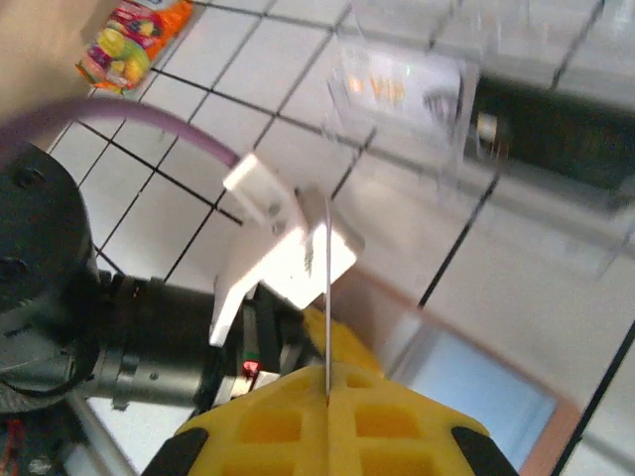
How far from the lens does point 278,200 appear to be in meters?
0.167

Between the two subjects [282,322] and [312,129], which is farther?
[312,129]

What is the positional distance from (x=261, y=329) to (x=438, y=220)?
14.5 centimetres

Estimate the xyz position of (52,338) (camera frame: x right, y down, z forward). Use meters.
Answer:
(-0.085, 0.031, 0.124)

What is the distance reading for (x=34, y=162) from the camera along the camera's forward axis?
115 mm

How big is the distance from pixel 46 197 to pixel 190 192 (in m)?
0.260

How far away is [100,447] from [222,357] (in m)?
0.221

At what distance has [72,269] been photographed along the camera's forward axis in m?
0.111

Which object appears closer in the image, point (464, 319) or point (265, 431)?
point (265, 431)

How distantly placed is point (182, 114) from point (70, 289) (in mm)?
340

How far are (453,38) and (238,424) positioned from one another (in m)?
0.329

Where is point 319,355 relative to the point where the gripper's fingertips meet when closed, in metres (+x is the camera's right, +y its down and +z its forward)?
(-0.001, 0.020, 0.093)

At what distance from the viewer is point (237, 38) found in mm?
417

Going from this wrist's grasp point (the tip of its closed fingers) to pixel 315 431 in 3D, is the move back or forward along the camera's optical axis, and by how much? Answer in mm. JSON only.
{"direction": "back", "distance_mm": 31}

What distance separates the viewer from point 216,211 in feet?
1.131

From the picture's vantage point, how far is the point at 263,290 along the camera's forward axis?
8.15 inches

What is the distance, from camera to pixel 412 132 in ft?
0.838

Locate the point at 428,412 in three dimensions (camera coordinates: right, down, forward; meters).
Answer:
(0.019, 0.029, 0.067)

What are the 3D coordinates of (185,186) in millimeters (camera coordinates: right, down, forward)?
(-126, -53, 372)

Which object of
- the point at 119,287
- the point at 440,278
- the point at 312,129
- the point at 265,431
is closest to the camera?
the point at 265,431

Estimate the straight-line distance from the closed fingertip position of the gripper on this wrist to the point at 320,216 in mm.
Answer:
77

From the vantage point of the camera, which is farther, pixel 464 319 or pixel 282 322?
pixel 464 319

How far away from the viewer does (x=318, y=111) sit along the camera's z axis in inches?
13.25

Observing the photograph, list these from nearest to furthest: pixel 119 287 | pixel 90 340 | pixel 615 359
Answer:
pixel 90 340, pixel 119 287, pixel 615 359

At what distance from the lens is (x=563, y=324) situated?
8.38 inches

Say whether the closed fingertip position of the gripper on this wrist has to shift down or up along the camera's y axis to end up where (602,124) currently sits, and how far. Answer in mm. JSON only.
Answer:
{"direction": "up", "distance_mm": 87}

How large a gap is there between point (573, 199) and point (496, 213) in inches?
1.90
